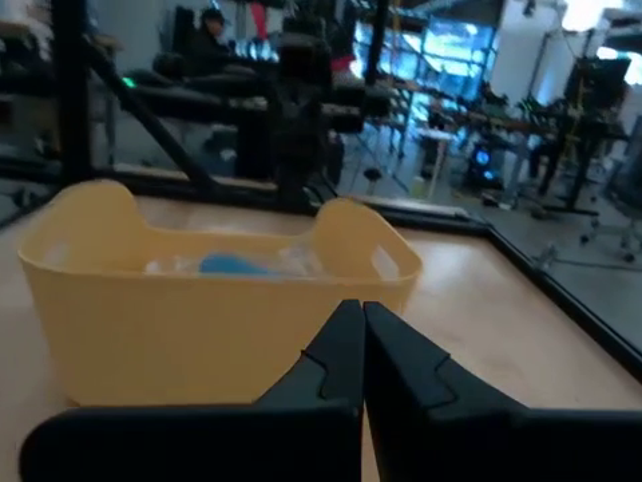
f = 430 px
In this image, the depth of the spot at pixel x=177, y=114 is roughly 118.4 cm.
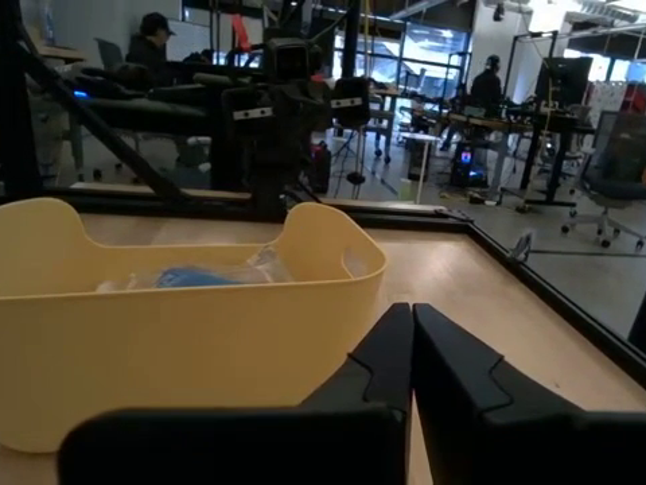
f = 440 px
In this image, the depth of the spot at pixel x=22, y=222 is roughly 35.7 cm.
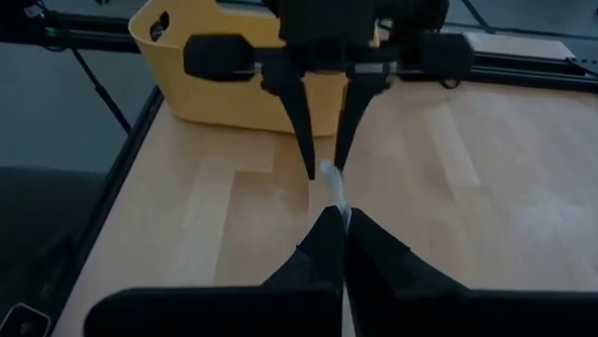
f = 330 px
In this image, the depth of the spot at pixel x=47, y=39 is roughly 52.5 cm.
